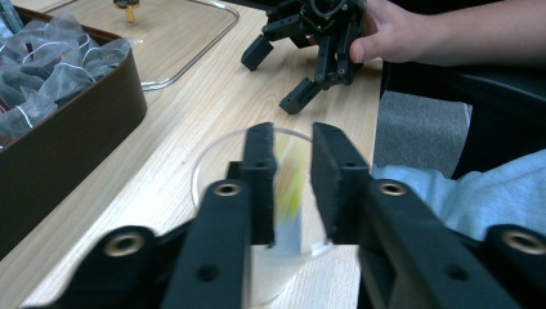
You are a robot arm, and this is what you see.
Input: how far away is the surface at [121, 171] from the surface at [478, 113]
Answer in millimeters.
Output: 429
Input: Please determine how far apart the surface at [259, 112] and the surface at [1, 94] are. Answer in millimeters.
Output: 200
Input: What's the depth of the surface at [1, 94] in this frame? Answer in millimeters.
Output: 190
